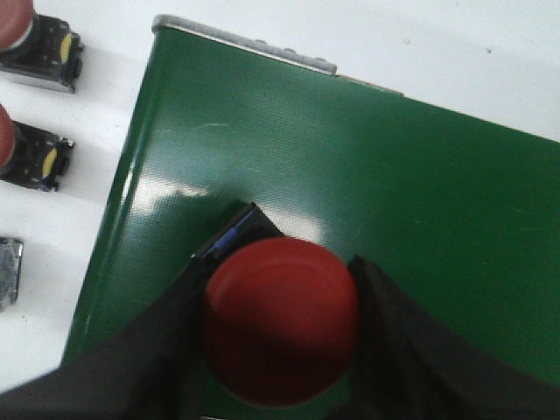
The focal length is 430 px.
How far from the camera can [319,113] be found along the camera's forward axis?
186 mm

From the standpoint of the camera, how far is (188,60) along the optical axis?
179 millimetres

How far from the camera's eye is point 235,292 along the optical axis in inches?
4.12

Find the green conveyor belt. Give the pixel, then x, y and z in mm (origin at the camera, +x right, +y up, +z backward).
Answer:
(394,184), at (50, 3, -188)

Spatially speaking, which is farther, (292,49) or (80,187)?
(292,49)

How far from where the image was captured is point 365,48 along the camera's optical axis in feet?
0.865

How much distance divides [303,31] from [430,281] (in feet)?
0.527

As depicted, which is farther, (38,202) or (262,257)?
(38,202)

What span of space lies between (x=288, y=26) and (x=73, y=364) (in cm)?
23.0

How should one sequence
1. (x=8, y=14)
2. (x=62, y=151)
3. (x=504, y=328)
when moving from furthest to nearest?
(x=62, y=151) → (x=504, y=328) → (x=8, y=14)

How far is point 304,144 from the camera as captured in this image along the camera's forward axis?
184 millimetres

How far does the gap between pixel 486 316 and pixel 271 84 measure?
0.455ft

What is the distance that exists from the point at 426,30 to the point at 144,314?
251 millimetres

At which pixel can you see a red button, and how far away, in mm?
[280,323], 104 mm

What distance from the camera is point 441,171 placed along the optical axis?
7.55 inches

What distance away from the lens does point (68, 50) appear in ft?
0.687

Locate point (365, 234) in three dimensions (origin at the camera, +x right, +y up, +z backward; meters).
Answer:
(0.037, -0.019, -0.185)

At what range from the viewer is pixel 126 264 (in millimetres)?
171

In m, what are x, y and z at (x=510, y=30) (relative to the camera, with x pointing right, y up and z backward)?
(0.148, 0.103, -0.278)
